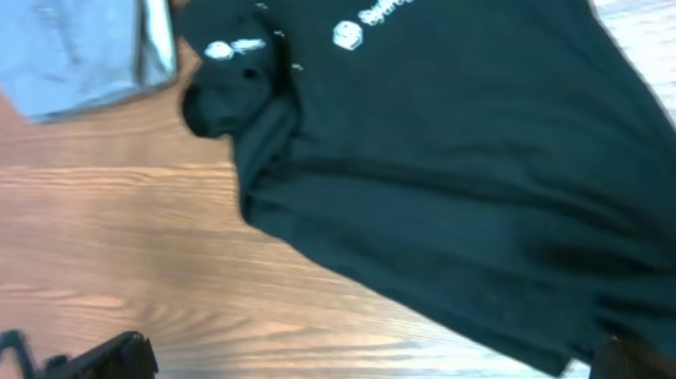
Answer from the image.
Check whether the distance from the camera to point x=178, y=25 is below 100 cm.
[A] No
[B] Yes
[B]
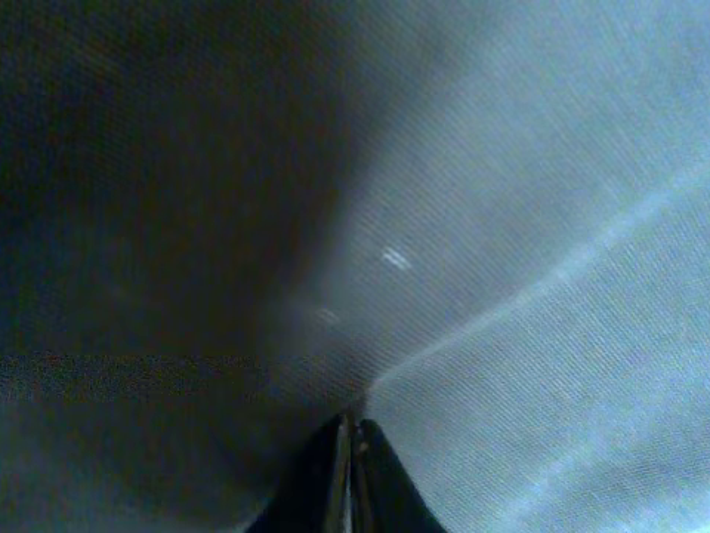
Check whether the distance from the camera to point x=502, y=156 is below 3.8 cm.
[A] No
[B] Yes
[A]
